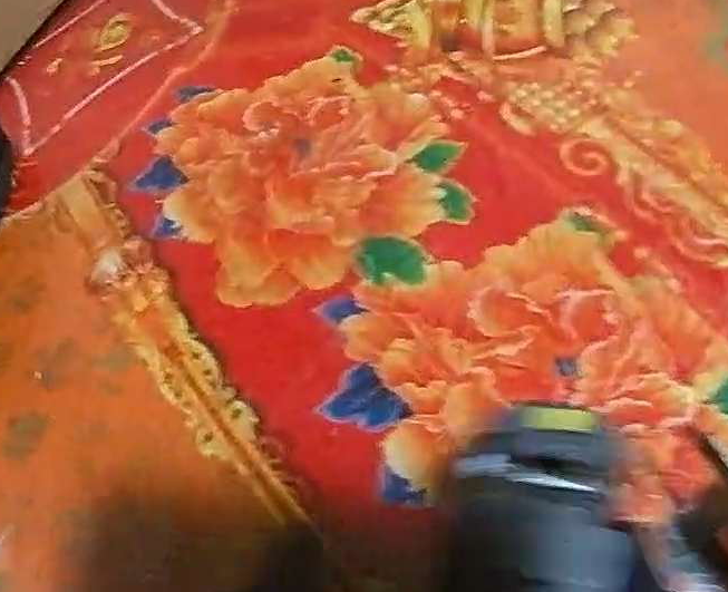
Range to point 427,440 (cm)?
About 15.4 cm.
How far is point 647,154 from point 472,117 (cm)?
About 5.5 cm.
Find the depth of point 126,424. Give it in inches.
About 6.8 in.
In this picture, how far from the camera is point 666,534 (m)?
About 0.131 m.
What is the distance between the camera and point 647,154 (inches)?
About 7.4 in.
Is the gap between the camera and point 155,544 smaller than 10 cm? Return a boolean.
False
